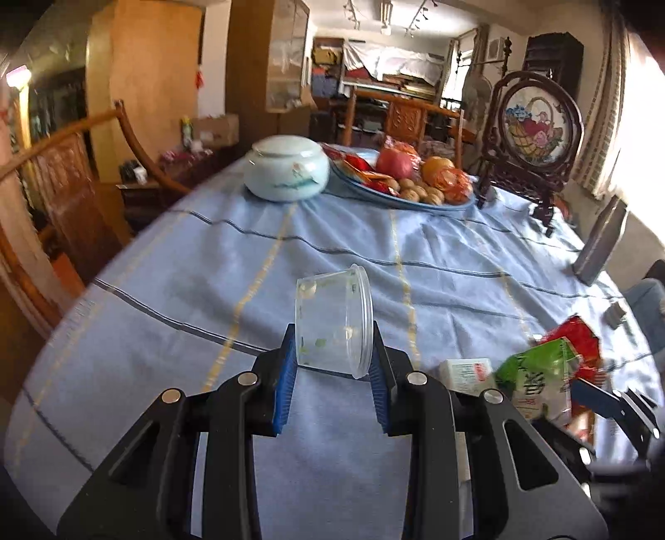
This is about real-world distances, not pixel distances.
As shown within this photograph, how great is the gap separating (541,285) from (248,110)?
237.5 centimetres

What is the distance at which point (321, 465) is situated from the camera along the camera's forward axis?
12.8 cm

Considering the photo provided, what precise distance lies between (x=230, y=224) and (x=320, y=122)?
145.54 inches

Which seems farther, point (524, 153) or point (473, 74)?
point (473, 74)

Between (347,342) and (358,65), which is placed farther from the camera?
(358,65)

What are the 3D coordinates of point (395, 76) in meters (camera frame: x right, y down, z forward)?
(1.186, -3.608, 3.785)

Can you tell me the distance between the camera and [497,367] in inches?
7.63

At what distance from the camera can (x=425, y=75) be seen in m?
3.645

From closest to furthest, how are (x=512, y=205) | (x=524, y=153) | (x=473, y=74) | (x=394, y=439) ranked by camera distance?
(x=394, y=439)
(x=524, y=153)
(x=512, y=205)
(x=473, y=74)

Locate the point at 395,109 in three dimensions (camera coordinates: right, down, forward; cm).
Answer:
(29.1, -72.7, 100.1)

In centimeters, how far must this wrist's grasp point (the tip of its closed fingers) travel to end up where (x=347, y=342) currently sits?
3.0

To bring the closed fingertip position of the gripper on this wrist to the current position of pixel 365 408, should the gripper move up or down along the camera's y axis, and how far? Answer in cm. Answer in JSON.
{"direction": "down", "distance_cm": 6.8}

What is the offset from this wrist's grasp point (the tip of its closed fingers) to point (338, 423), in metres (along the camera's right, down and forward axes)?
(0.004, 0.074, 0.023)

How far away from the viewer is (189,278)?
0.237 metres

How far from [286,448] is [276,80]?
264.8 centimetres

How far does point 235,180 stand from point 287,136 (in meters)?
0.127

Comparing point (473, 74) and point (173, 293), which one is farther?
point (473, 74)

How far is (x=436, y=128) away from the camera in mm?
3355

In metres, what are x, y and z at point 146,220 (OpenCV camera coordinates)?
(-1.231, -0.303, 1.343)

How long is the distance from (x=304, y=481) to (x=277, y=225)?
292mm

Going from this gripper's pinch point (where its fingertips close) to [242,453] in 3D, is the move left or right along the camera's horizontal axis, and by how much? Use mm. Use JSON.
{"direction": "left", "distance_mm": 20}

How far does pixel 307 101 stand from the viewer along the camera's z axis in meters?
3.104

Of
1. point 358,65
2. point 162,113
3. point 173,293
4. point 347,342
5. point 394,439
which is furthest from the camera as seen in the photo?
point 358,65

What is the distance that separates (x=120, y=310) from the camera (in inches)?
7.32

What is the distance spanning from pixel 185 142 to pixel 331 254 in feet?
7.328

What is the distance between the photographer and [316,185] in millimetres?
382

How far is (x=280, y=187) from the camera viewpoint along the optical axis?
1.166ft
